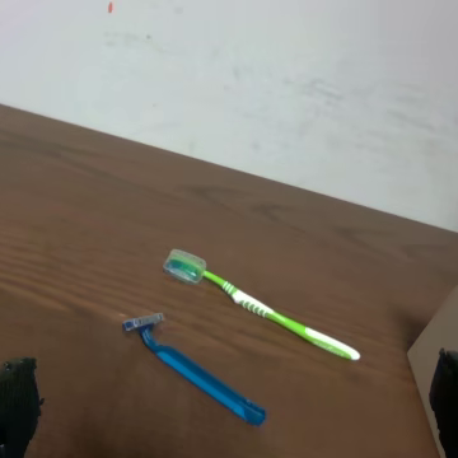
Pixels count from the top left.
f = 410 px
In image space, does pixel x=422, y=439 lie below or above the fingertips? below
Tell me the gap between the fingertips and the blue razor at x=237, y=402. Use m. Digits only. 0.200
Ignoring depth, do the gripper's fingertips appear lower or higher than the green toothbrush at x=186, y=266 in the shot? lower
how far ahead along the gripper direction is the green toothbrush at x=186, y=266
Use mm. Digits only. 251
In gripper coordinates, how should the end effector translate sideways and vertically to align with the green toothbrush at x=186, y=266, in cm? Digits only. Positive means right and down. (-3.6, 12.2)
